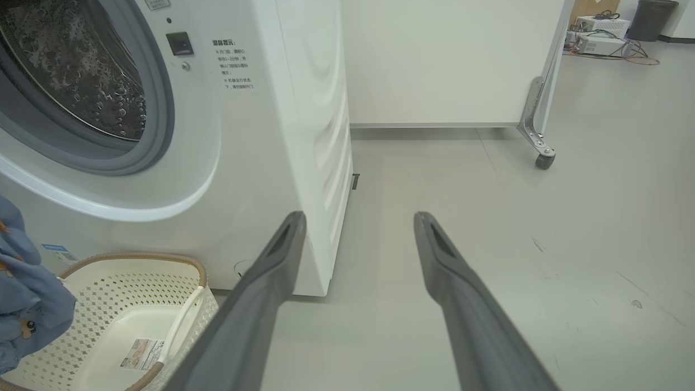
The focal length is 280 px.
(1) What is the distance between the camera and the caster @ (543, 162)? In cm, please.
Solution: approx. 85.5 centimeters
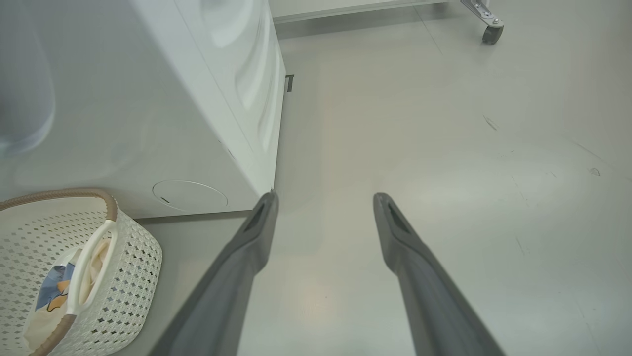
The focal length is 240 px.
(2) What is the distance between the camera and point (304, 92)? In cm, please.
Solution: approx. 68.0 centimeters
